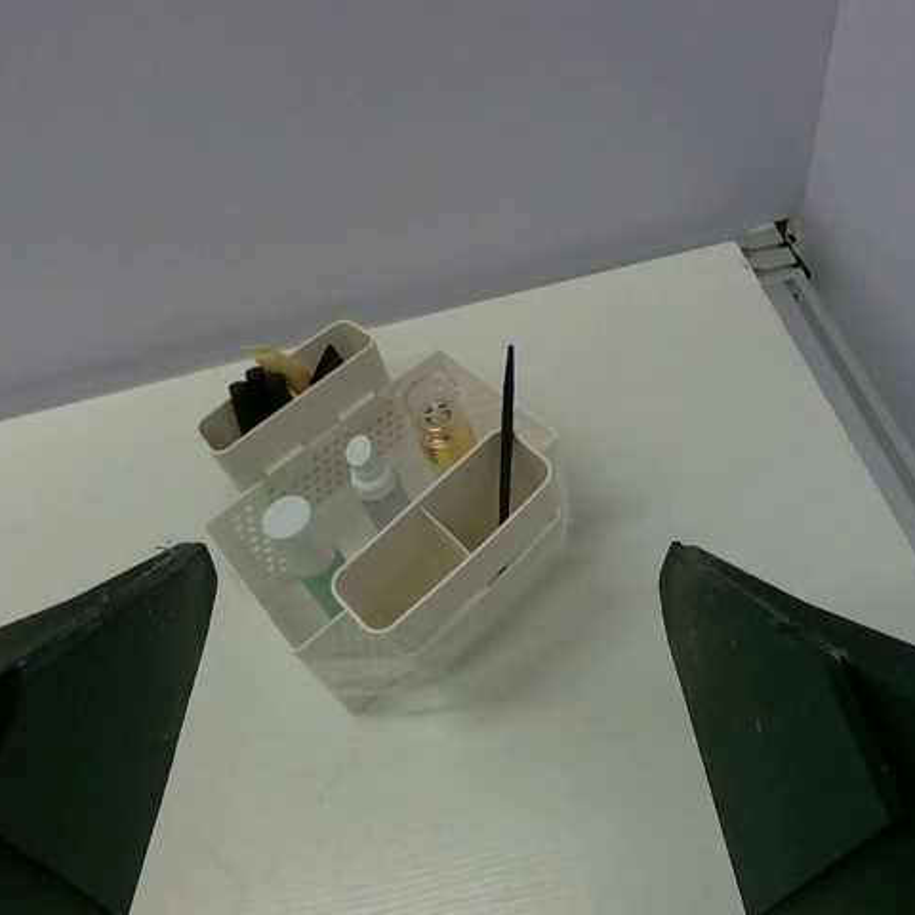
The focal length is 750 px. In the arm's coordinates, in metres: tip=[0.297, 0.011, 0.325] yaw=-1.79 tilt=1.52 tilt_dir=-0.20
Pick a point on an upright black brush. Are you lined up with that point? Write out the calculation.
Upright black brush: pixel (506, 429)
Spot straight below the gripper: (577, 862)
Error right in the image ≈ -0.005 m
Error up in the image ≈ 0.177 m
Image right, in the arm's axes = (cos(yaw), sin(yaw)) = (cos(-1.79), sin(-1.79)) = (-0.217, -0.976)
Image up, in the arm's axes = (-sin(yaw), cos(yaw)) = (0.976, -0.217)
Move = error right * image right + error up * image up = -0.005 * (-0.217, -0.976) + 0.177 * (0.976, -0.217) = (0.174, -0.034) m
Goal = tip + move = (0.297, 0.011) + (0.174, -0.034) = (0.471, -0.023) m
Length of the move = sqrt(0.174^2 + (-0.034)^2) = 0.177 m
Lined up (within 0.02 m)? 0.177 >= 0.02, so no
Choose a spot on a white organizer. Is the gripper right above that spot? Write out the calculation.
White organizer: pixel (401, 630)
Spot straight below the gripper: (577, 862)
Error right in the image ≈ -0.066 m
Error up in the image ≈ 0.086 m
Image right, in the arm's axes = (cos(yaw), sin(yaw)) = (cos(-1.79), sin(-1.79)) = (-0.217, -0.976)
Image up, in the arm's axes = (-sin(yaw), cos(yaw)) = (0.976, -0.217)
Move = error right * image right + error up * image up = -0.066 * (-0.217, -0.976) + 0.086 * (0.976, -0.217) = (0.098, 0.046) m
Goal = tip + move = (0.297, 0.011) + (0.098, 0.046) = (0.395, 0.057) m
Length of the move = sqrt(0.098^2 + 0.046^2) = 0.108 m
Lined up (within 0.02 m)? 0.108 >= 0.02, so no
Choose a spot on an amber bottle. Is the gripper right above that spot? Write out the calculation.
Amber bottle: pixel (439, 424)
Spot straight below the gripper: (577, 862)
Error right in the image ≈ -0.053 m
Error up in the image ≈ 0.233 m
Image right, in the arm's axes = (cos(yaw), sin(yaw)) = (cos(-1.79), sin(-1.79)) = (-0.217, -0.976)
Image up, in the arm's axes = (-sin(yaw), cos(yaw)) = (0.976, -0.217)
Move = error right * image right + error up * image up = -0.053 * (-0.217, -0.976) + 0.233 * (0.976, -0.217) = (0.239, 0.001) m
Goal = tip + move = (0.297, 0.011) + (0.239, 0.001) = (0.536, 0.012) m
Length of the move = sqrt(0.239^2 + 0.001^2) = 0.239 m
Lined up (within 0.02 m)? 0.239 >= 0.02, so no
